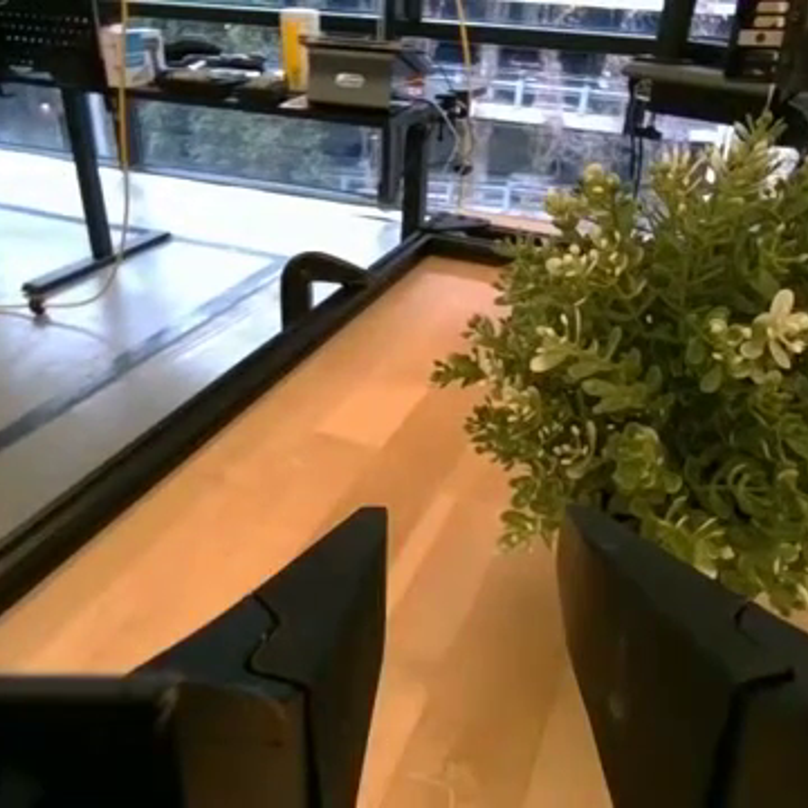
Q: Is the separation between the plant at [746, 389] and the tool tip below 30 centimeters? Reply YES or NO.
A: YES.
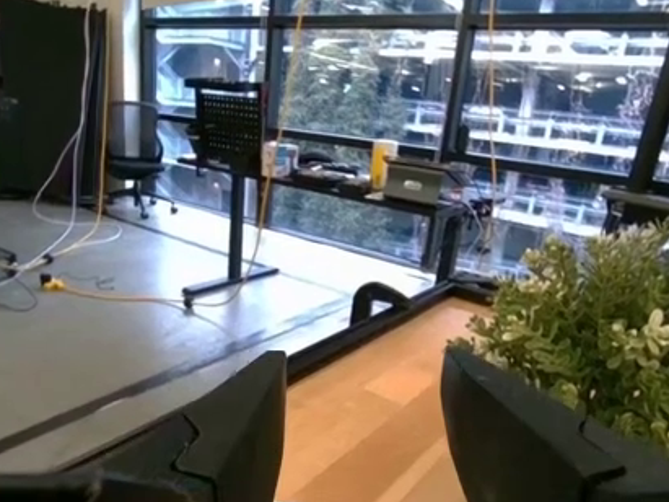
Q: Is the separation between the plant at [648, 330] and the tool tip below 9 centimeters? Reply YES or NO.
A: NO.
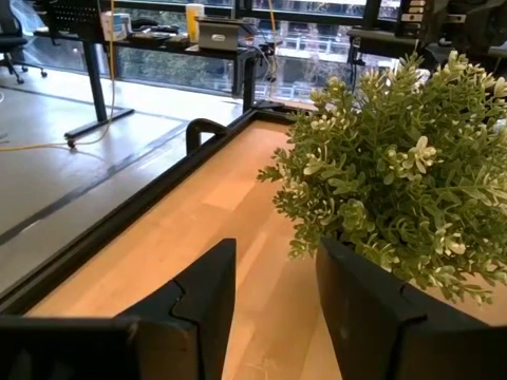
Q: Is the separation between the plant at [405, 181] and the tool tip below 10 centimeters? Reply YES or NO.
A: NO.
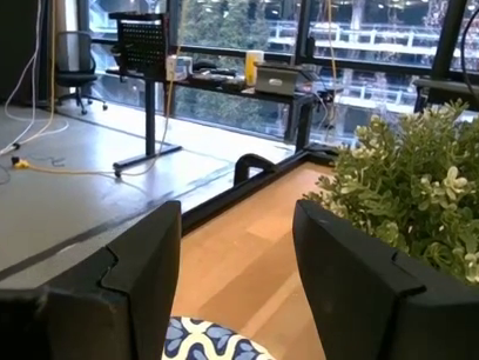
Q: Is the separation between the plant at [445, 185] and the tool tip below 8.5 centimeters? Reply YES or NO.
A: NO.
